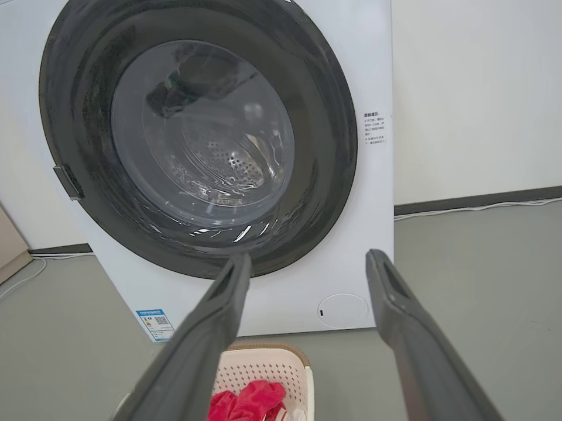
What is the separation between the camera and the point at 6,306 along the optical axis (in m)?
1.13

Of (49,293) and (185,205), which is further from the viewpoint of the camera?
(49,293)

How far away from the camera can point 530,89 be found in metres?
0.74

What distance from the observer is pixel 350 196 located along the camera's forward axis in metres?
0.49

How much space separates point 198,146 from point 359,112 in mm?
284

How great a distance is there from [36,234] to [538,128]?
1988mm

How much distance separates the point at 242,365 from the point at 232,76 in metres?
0.51

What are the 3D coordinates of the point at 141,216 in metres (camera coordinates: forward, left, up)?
(0.558, 0.257, -0.012)

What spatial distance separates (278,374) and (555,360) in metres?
0.53

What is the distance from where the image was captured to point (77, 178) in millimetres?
518

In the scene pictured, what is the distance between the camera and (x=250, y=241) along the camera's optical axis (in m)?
0.55

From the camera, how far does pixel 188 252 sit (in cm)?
56.8

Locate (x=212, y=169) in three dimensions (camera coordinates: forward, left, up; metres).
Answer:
(0.542, 0.124, 0.075)

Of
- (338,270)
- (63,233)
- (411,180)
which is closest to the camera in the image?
(338,270)

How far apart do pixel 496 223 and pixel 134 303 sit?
3.389 feet

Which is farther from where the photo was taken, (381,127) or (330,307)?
(330,307)

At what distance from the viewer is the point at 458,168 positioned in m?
0.89

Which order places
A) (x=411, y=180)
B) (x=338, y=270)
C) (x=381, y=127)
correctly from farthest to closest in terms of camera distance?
(x=411, y=180) > (x=338, y=270) > (x=381, y=127)

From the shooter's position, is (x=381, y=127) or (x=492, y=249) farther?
(x=492, y=249)

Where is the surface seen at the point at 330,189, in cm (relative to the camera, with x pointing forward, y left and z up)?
(46.8, -8.1, 3.3)

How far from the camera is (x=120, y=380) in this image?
719mm

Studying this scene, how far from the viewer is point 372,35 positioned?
0.37 m

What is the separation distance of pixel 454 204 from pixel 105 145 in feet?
3.26
